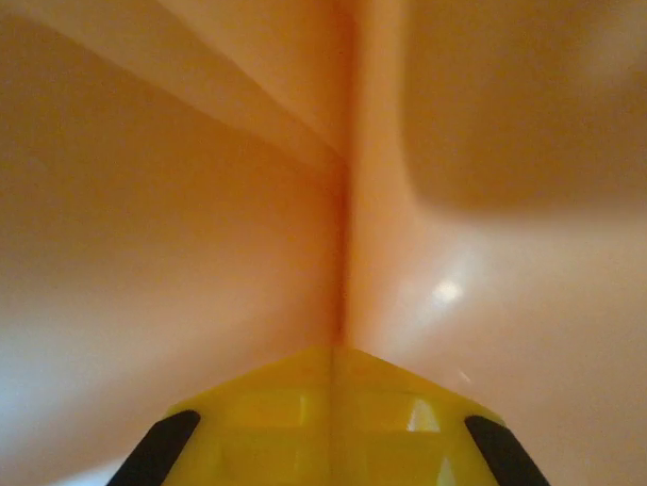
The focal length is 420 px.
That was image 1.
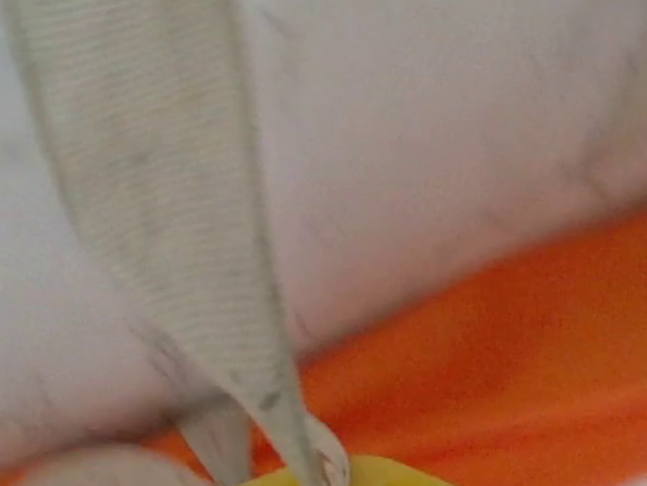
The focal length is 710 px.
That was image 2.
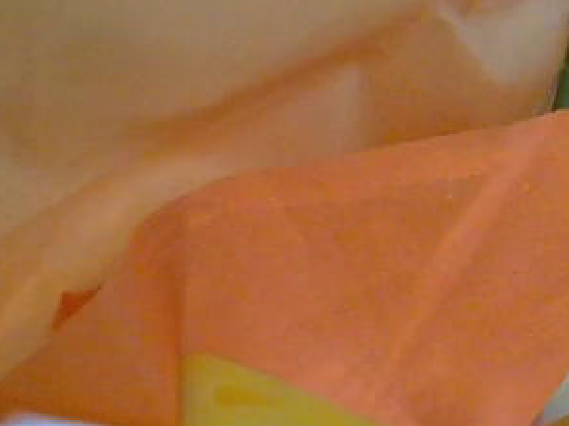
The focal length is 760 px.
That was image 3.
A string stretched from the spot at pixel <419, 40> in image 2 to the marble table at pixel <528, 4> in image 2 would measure 2.5 cm.
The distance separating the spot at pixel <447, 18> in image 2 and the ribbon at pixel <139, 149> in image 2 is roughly 6.7 cm.
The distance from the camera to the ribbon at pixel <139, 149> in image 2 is 13.9 cm.
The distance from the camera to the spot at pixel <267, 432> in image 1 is 6.4 cm.
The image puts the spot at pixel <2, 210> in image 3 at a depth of 8.5 cm.
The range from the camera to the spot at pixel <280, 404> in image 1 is 7.1 cm.
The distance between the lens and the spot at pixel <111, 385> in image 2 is 19.7 cm.
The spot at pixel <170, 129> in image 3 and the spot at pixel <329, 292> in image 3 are 5.5 cm apart.
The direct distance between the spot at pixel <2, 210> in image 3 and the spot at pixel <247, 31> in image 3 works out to 4.5 cm.
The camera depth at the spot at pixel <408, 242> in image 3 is 16.0 cm.
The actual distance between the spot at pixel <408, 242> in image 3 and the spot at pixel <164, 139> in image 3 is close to 7.2 cm.
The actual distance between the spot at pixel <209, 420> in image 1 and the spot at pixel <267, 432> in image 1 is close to 0.9 cm.
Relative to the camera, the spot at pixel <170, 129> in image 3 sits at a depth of 10.4 cm.
